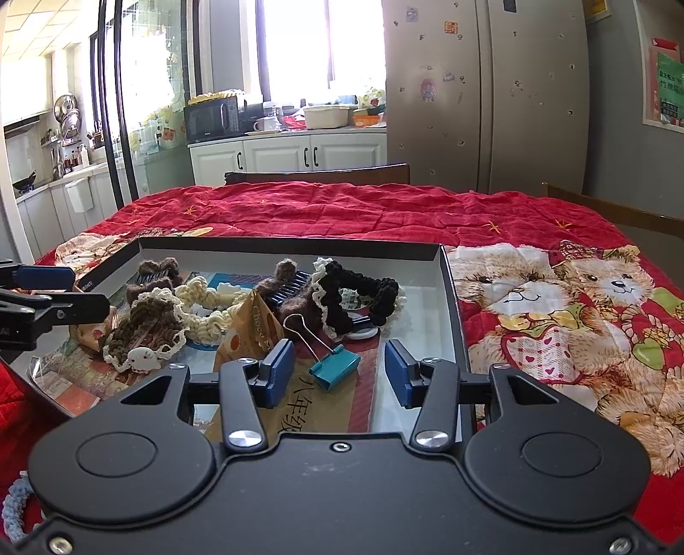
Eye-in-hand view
> please estimate depth for the black shallow tray seen at column 290, row 245
(in millimetres)
277 mm.
> Find the real distance, not the image one, between the brown scrunchie seen at column 145, row 326 and the teal binder clip seen at column 335, row 367. (in millimetres)
159 mm.
> Which object has the greater depth, the brown scrunchie seen at column 145, row 326 or the teal binder clip seen at column 335, row 367?
The brown scrunchie.
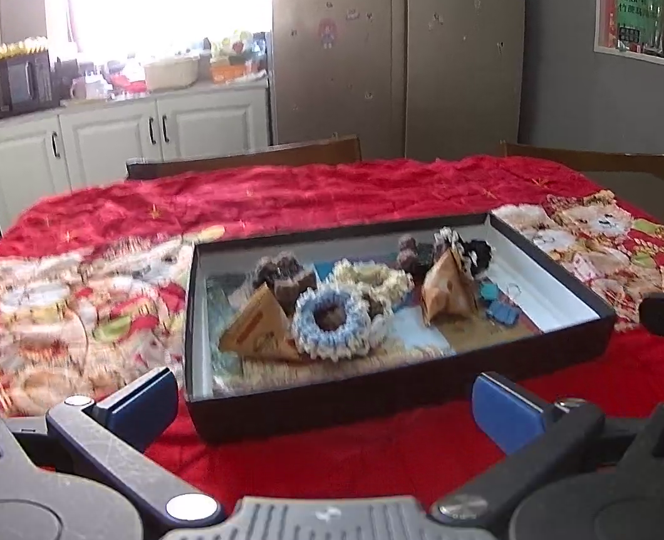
> please estimate depth for point column 520, row 165
(in millimetres)
766 mm.
> Find the real distance, not the image one, between the black shallow tray seen at column 398, row 401 and the blue scrunchie seen at column 331, row 319. (in millimetres)
93 mm.
> Which object has the greater depth, the black shallow tray seen at column 398, row 401 or the blue scrunchie seen at column 331, row 319?
The blue scrunchie.
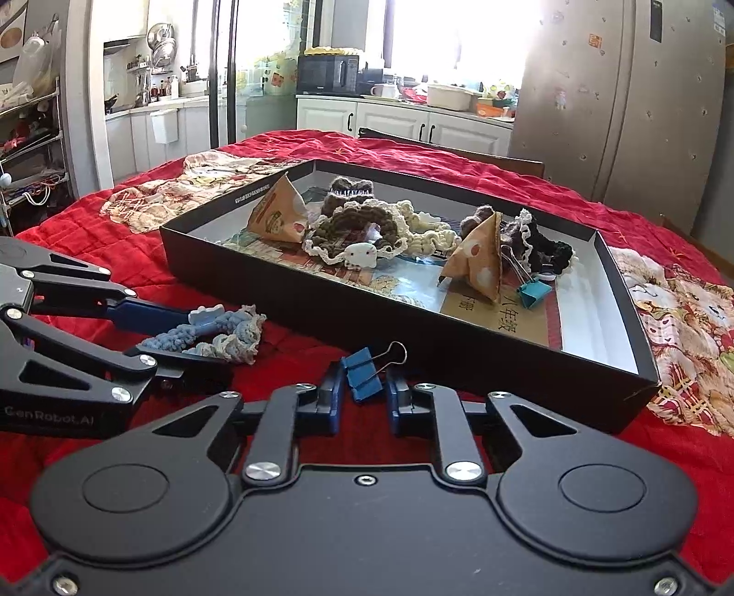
> please estimate depth for the blue binder clip seen at column 362, row 374
(in millimetres)
156 mm.
> Find the real distance, not the image one, between the teal binder clip seen at column 534, row 291 and point column 131, row 83. (in millimetres)
4447 mm.
> Which object has the greater depth, the teal binder clip seen at column 534, row 291 or point column 131, row 83?
Point column 131, row 83.
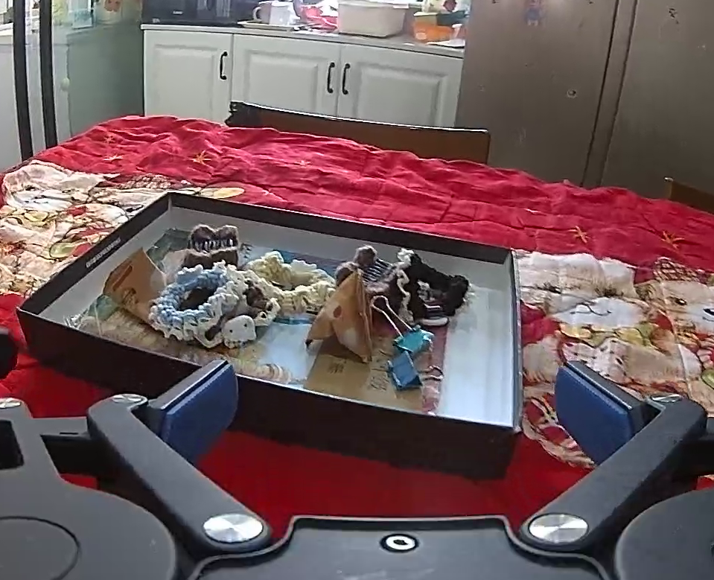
> please estimate depth for point column 424, row 38
(in millimetres)
1868 mm.
> Find the real distance, not the image one, between point column 204, row 129 and the black scrunchie seen at column 438, row 285. (in millimetres)
510 mm.
> Which object has the greater depth, the black scrunchie seen at column 438, row 285 or the red quilted cloth seen at column 402, row 210?
The red quilted cloth.
